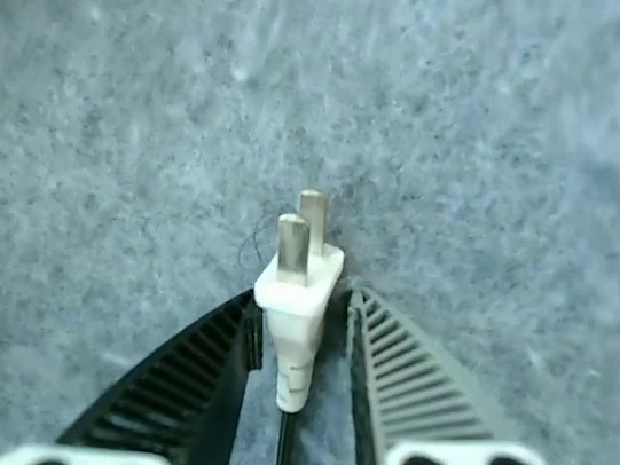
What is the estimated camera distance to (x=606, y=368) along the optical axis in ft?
0.399

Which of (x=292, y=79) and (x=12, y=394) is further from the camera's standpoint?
(x=12, y=394)

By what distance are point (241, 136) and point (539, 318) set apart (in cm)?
8.0

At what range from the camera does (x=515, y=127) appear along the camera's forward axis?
11.2cm

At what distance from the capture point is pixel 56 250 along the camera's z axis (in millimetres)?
136

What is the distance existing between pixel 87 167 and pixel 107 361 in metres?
0.054

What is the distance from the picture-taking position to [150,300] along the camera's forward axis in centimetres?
13.5

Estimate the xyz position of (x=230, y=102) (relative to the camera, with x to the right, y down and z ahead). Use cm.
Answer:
(-1.8, -3.0, 11.9)

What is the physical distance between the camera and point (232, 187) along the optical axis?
124 millimetres

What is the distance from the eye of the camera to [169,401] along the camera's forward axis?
9.1 centimetres

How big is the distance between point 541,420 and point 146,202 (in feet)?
0.360

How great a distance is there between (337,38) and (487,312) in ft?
0.232

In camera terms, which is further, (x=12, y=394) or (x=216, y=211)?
(x=12, y=394)

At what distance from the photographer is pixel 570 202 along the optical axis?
0.373 feet

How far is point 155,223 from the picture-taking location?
0.129 meters

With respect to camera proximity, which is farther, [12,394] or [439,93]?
[12,394]

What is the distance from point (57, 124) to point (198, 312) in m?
0.059

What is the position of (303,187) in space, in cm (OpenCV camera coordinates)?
(-0.2, -1.1, 12.1)

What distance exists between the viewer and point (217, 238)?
0.419 feet

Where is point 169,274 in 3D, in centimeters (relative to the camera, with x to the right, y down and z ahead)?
(-3.6, 1.1, 13.2)

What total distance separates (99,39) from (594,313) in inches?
5.09
